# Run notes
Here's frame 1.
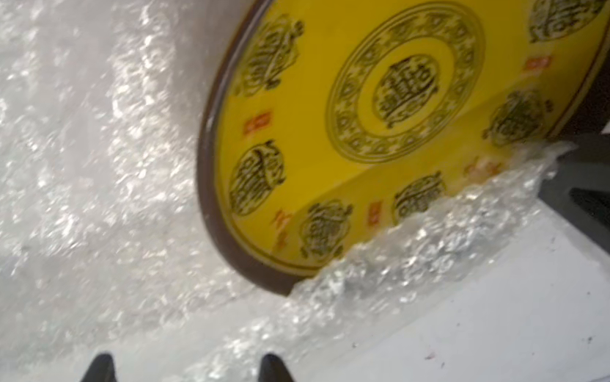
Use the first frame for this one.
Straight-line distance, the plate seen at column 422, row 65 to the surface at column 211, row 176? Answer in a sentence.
The segment joining the plate seen at column 422, row 65 and the surface at column 211, row 176 has a length of 0.078 meters.
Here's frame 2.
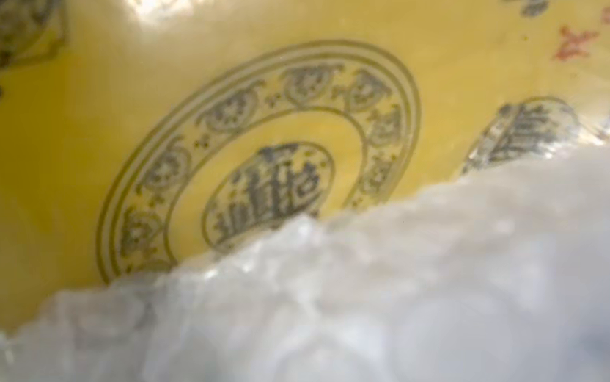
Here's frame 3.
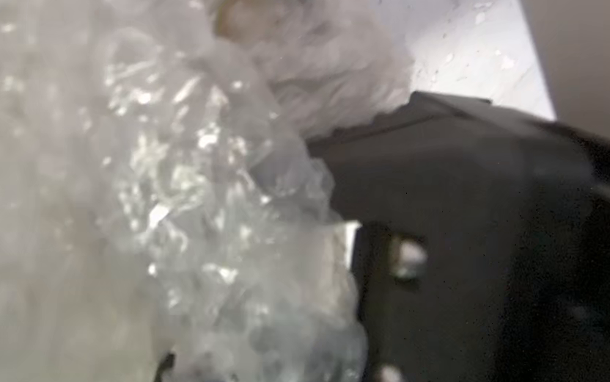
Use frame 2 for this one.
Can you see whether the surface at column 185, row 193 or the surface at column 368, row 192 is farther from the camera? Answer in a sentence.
Of the surface at column 185, row 193 and the surface at column 368, row 192, the more distant from the viewpoint is the surface at column 368, row 192.
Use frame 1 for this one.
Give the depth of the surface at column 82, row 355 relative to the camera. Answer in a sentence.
The distance between the lens and the surface at column 82, row 355 is 0.215 meters.
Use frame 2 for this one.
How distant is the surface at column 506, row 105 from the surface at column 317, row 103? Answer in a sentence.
A straight line from the surface at column 317, row 103 to the surface at column 506, row 105 would be 0.043 meters long.
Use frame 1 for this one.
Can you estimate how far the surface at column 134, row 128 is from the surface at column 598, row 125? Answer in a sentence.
The distance from the surface at column 598, row 125 to the surface at column 134, row 128 is 0.173 meters.
